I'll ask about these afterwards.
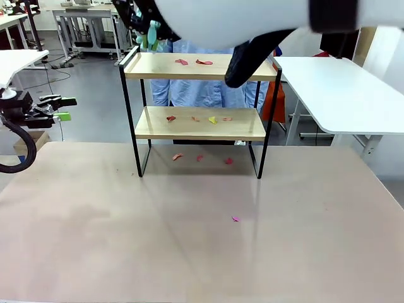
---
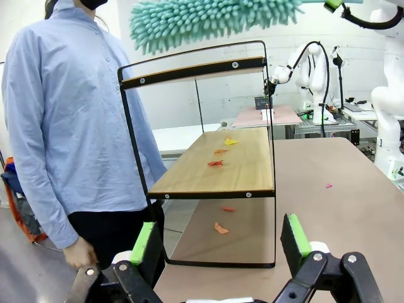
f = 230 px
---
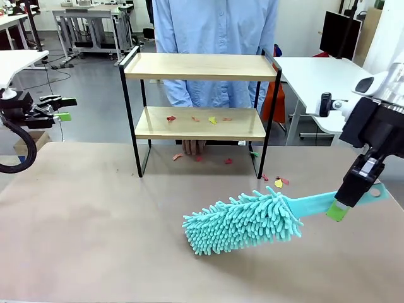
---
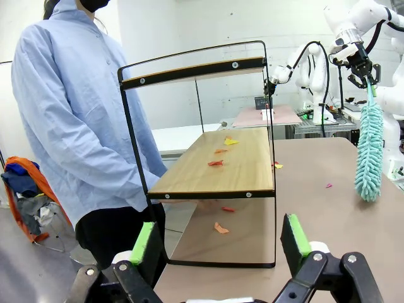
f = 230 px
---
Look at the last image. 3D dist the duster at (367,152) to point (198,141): 44 cm.
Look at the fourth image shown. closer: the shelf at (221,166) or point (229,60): Point (229,60).
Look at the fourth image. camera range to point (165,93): 260 cm.
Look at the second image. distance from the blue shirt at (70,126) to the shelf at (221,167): 34 cm.
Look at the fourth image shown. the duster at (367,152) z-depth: 44 cm.
